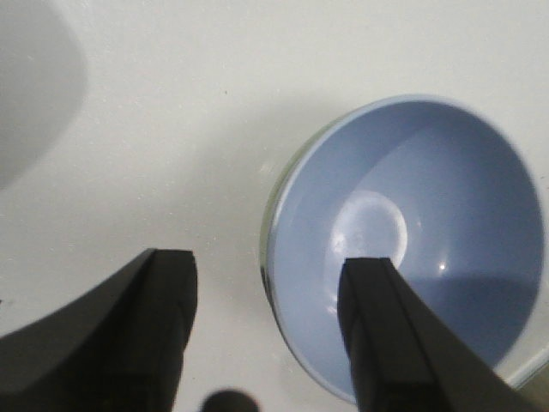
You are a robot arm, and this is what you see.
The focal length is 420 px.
- range to pixel [445, 35]: 9.9 inches
- closest between pixel [144, 393] and pixel [526, 136]: pixel [144, 393]
- camera range to pixel [457, 127]: 7.8 inches
- camera-to-pixel [69, 318] distance: 3.1 inches
- depth of pixel [318, 326]: 8.1 inches
- depth at pixel [176, 354]: 3.6 inches
